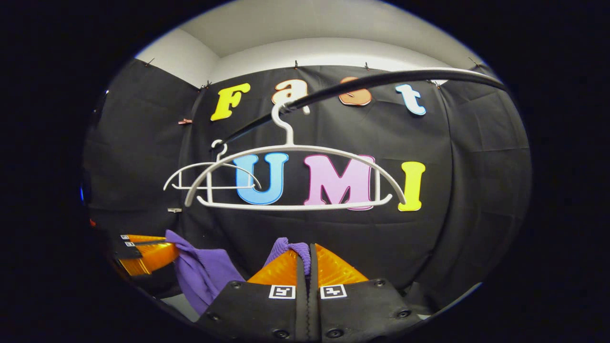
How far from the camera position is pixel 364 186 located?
67.1cm

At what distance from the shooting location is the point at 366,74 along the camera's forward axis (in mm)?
706

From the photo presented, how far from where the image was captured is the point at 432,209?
63.7 cm

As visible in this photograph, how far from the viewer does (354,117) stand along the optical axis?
0.70m

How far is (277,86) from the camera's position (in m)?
0.76

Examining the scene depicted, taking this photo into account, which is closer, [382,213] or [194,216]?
[382,213]

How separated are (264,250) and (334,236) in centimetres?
41.8

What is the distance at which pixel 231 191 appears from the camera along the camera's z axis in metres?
0.81

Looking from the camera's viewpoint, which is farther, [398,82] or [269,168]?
[269,168]

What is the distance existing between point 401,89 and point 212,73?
1523mm

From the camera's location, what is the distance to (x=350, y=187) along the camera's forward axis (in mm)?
676

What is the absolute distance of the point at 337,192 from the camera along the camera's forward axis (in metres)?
0.68

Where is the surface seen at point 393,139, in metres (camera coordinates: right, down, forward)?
(0.451, -0.209, 0.671)

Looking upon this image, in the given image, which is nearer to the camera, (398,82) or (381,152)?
(398,82)

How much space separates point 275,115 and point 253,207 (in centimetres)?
15.8

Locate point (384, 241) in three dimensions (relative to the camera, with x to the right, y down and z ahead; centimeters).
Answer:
(41.3, 39.8, 65.8)

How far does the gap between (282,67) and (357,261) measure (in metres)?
1.42
